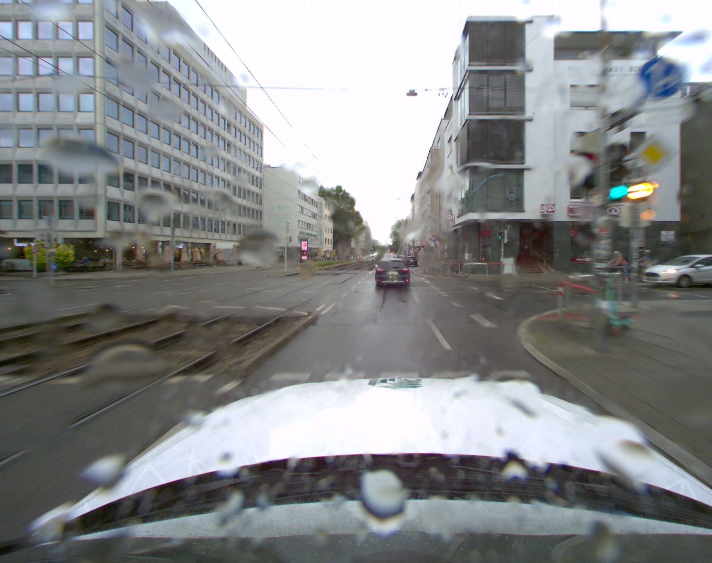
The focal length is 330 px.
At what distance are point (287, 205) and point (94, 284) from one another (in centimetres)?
4870

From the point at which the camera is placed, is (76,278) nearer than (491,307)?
No

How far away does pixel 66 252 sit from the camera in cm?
3123

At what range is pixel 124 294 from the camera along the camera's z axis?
1603cm

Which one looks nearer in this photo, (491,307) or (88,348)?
(88,348)

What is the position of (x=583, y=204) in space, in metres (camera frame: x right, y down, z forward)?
(15.88, -5.29, 20.89)

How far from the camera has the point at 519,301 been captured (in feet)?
34.9

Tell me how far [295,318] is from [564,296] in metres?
6.57

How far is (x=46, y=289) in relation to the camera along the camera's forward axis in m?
21.0

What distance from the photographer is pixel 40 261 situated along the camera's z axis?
30.0 meters

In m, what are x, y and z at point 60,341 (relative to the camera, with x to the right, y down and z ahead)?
(-6.19, 1.20, 7.81)

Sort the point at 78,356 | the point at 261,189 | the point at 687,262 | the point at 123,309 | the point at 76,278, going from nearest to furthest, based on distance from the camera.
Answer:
the point at 78,356
the point at 123,309
the point at 687,262
the point at 76,278
the point at 261,189

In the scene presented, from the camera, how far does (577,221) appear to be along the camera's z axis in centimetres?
2165

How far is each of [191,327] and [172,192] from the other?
40.5 metres

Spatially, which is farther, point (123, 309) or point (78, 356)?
point (123, 309)

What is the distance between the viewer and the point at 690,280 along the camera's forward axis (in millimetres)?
12774

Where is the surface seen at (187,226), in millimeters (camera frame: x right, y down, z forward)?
(-22222, -7417, 46221)

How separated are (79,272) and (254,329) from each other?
119 ft

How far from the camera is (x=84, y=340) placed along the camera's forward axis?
7876 millimetres

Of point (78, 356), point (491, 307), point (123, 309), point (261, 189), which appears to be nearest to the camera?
point (78, 356)

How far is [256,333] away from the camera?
299 inches

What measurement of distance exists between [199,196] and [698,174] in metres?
54.6

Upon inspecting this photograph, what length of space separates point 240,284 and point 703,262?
2335cm
